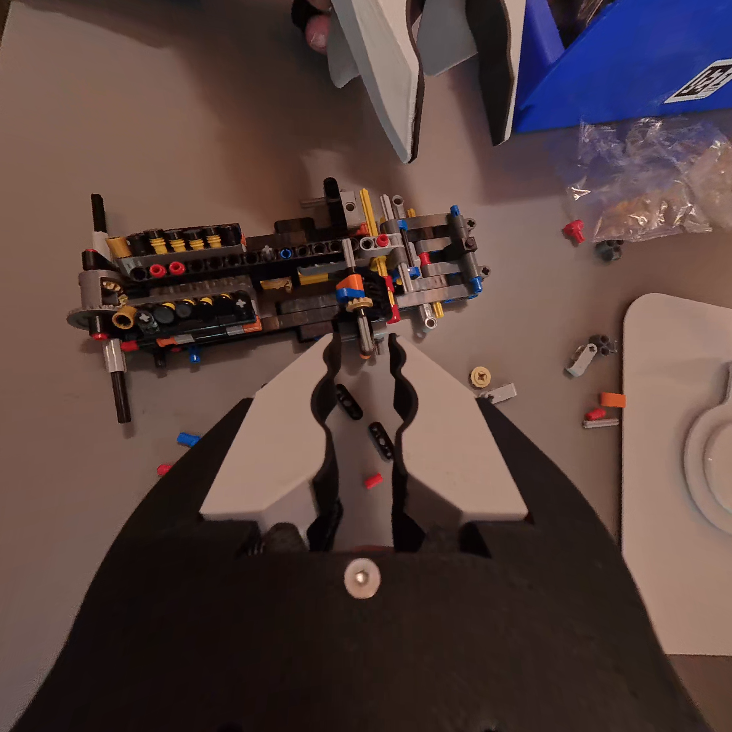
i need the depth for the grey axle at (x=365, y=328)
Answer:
156 mm
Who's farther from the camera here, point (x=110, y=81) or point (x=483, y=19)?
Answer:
point (x=110, y=81)
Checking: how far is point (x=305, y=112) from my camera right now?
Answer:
194 mm
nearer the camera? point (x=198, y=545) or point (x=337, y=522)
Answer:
point (x=198, y=545)
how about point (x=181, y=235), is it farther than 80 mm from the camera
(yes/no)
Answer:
yes
